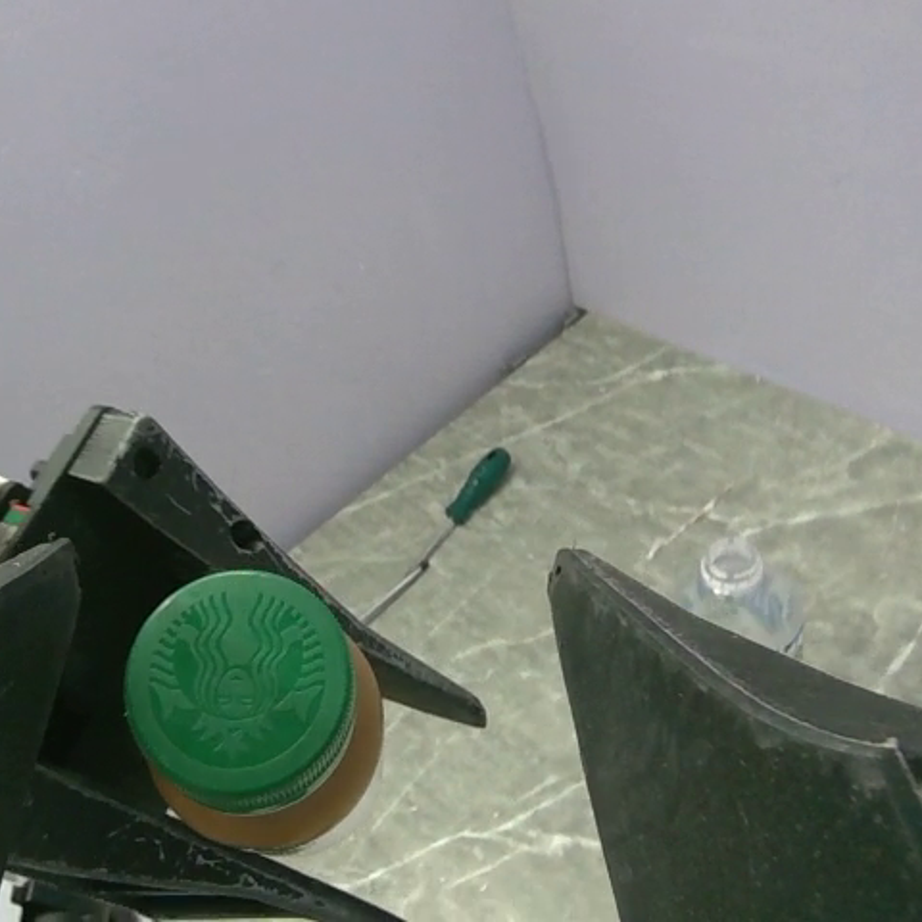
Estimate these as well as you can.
gripper opening for the green cap (millimetres): 39
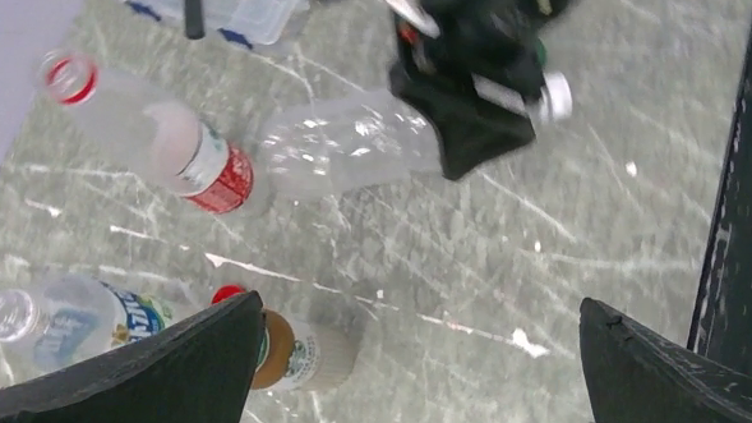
gripper opening for the slim bottle seen at (x=147, y=132) (millimetres): 59
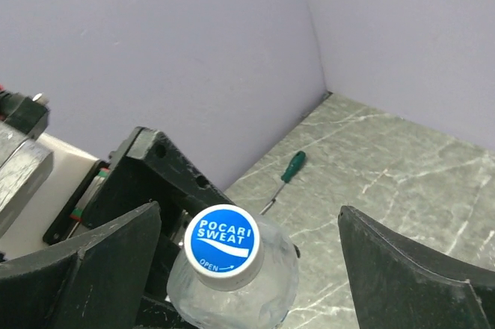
gripper opening for the round blue-white plastic cap (millimetres): 28
